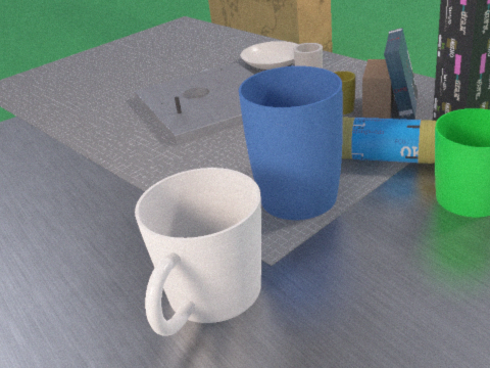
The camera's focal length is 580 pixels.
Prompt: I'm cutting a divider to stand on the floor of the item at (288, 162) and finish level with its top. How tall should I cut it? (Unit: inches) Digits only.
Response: 4.3

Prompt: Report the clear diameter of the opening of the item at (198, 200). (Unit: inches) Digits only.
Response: 3.4

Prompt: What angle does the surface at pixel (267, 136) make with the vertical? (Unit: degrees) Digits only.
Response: 1

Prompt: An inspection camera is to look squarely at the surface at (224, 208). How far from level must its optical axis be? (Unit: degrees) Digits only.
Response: 5

